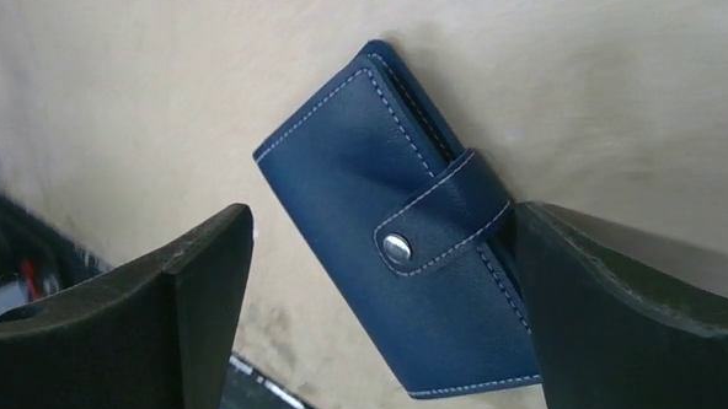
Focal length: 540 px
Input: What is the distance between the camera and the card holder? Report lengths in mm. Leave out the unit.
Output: 164
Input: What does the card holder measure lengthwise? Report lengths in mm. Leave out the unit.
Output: 110
